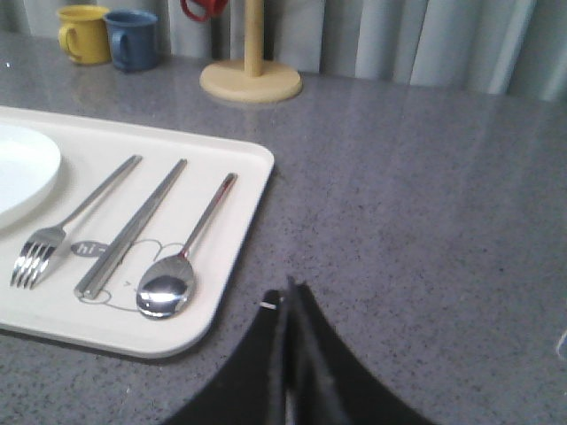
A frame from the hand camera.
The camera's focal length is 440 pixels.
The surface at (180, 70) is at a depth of 67.1 centimeters.
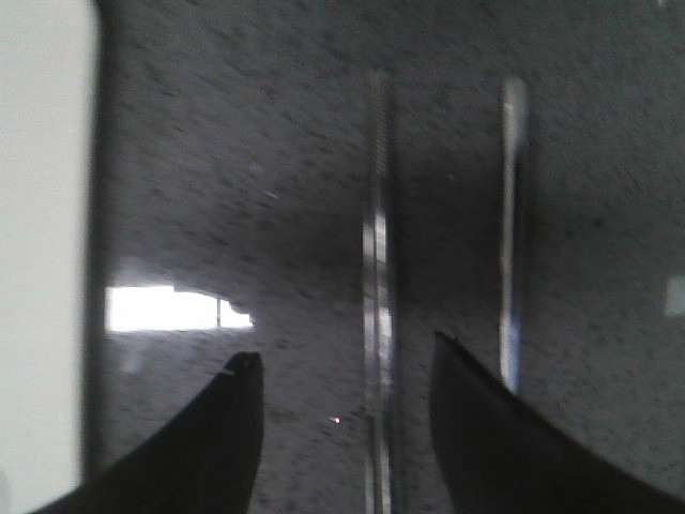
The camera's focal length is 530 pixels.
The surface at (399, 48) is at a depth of 19.9 centimeters.
